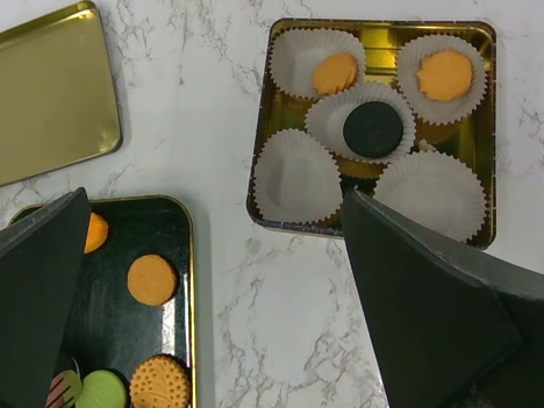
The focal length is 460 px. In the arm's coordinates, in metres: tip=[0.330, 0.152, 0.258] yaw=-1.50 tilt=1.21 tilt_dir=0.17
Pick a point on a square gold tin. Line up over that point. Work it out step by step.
Square gold tin: at (38, 104)
Spot straight below the gripper: (290, 259)
Error right in the picture ≈ -0.253 m
Error up in the picture ≈ 0.164 m
Picture right, in the arm's axes = (cos(yaw), sin(yaw)) = (cos(-1.50), sin(-1.50)) = (0.071, -0.997)
Picture up, in the arm's axes = (-sin(yaw), cos(yaw)) = (0.997, 0.071)
Move = error right · picture right + error up · picture up = -0.253 · (0.071, -0.997) + 0.164 · (0.997, 0.071) = (0.146, 0.264) m
Target = tip + move = (0.330, 0.152) + (0.146, 0.264) = (0.476, 0.416) m
Length of the move = √(0.146² + 0.264²) = 0.302 m
Already lined up (within 0.02 m)? 0.302 ≥ 0.02, so no
